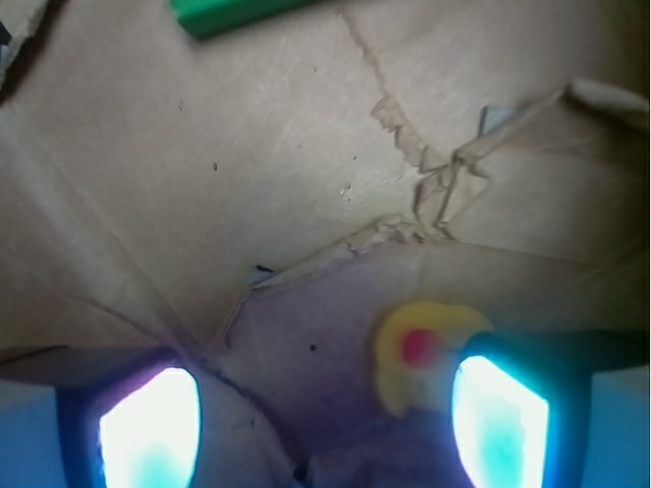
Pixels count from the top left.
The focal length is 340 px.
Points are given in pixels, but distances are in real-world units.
Point [347, 318] and point [46, 123]: distance? Tell me briefly.
Answer: Close to 10.6 centimetres.
What distance is point [46, 123] from the camera at? Tell me briefly.
Answer: Somewhere near 9.1 centimetres.
Range to point [569, 117]? Answer in a sentence.
Answer: I'd estimate 7.9 centimetres.
Say the depth of point [489, 109]. Tell me briefly.
Answer: Somewhere near 8.8 centimetres.
How far off is point [347, 318] from whoever took this picture? Tell me briefly.
Answer: 10.1 centimetres from the camera.
What depth would a depth sensor at the camera report for point [587, 263]? Tell me briefly.
Answer: About 9.1 centimetres from the camera.
is point [332, 70] further away than 4.2 centimetres from cam
True or false?
Answer: True
